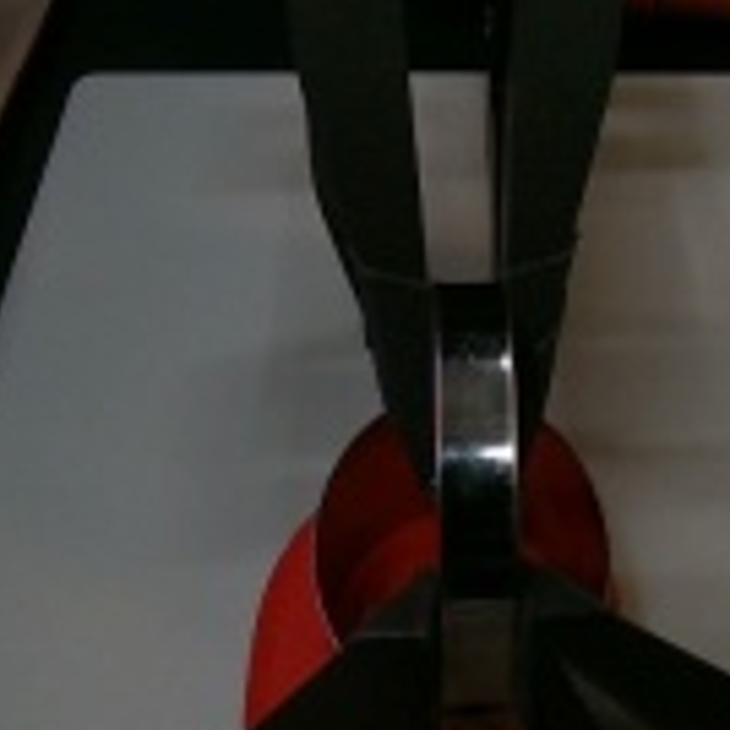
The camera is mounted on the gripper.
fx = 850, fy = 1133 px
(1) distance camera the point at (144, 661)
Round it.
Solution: 0.19 m
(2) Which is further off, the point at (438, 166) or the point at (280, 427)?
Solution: the point at (438, 166)
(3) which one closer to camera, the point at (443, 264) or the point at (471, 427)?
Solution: the point at (471, 427)
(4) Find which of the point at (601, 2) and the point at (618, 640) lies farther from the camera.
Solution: the point at (601, 2)
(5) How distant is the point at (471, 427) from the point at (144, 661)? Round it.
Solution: 0.11 m
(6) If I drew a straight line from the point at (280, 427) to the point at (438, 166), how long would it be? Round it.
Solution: 0.09 m
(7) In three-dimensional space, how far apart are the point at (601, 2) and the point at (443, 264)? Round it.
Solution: 0.11 m
